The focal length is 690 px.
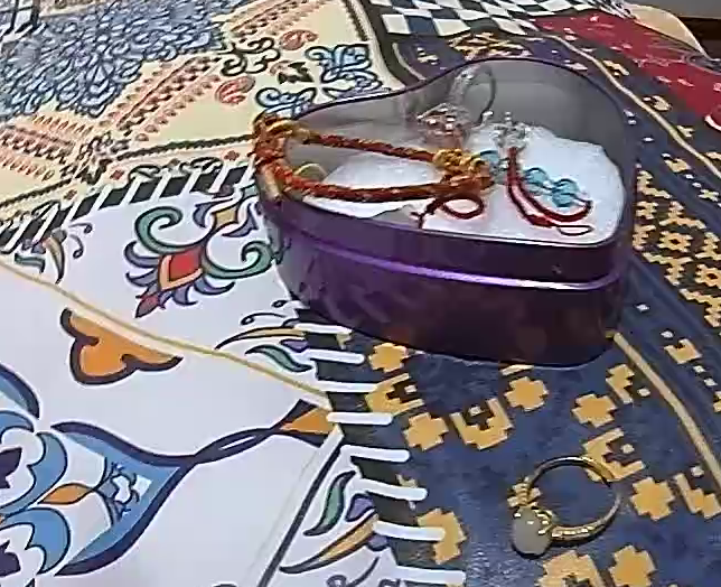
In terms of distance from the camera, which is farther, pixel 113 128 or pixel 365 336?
pixel 113 128

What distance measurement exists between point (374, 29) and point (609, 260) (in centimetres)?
19.3

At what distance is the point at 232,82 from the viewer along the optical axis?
0.260 metres

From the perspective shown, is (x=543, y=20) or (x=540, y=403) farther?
(x=543, y=20)

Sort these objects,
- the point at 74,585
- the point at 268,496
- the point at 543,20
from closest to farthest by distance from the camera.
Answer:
the point at 74,585 < the point at 268,496 < the point at 543,20

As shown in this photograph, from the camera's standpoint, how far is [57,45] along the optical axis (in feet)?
0.968

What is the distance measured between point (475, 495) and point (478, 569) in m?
0.017

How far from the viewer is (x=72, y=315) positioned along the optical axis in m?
0.185

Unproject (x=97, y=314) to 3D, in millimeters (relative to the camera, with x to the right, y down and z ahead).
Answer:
(-75, 2, 186)

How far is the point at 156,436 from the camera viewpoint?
154 millimetres

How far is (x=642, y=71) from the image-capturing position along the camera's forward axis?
0.262 metres

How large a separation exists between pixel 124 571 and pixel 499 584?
7.5 centimetres

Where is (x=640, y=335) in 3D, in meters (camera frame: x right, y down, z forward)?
(0.068, 0.009, 0.159)

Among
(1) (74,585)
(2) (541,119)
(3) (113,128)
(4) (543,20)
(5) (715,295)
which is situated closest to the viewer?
(1) (74,585)

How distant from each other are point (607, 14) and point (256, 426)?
1.059 ft

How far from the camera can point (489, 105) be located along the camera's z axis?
20.5cm

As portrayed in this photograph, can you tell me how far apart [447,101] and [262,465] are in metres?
0.121

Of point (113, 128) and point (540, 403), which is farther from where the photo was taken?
point (113, 128)

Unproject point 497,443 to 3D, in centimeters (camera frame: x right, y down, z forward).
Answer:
(2.9, 3.2, 14.4)

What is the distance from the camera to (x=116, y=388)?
167 millimetres

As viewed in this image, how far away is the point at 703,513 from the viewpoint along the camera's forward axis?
12.3 cm

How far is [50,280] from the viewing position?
194mm

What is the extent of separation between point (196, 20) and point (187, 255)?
14.7cm
